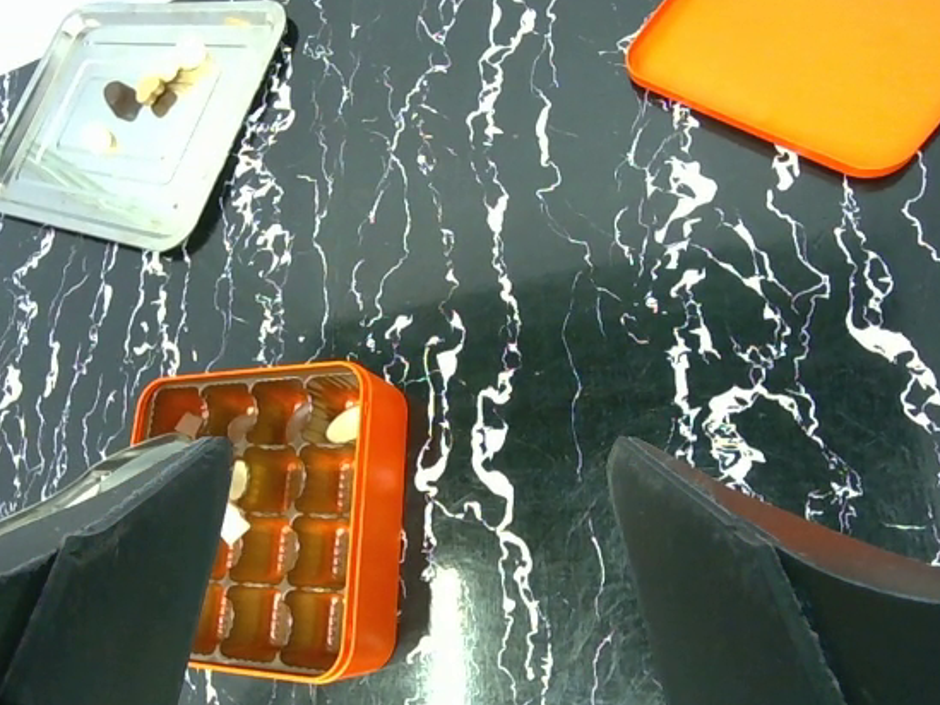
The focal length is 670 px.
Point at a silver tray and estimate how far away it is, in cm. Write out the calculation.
Position in the image: (60, 182)
Edge pixels: (75, 232), (178, 4)
Span in pixels = √((178 - 75)² + (232 - 4)²) = 250 px
Actual span ≈ 25.6 cm
Depth = focal length · actual span / span in pixels = 670 · 25.6 / 250 = 68.6 cm
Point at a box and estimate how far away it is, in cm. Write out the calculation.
Position in the image: (387, 514)
Edge pixels: (264, 366), (292, 681)
Span in pixels = √((292 - 264)² + (681 - 366)²) = 316 px
Actual span ≈ 18.9 cm
Depth = focal length · actual span / span in pixels = 670 · 18.9 / 316 = 40.1 cm
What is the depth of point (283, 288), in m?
0.523
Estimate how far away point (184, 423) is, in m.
0.477
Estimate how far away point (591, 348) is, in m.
0.409
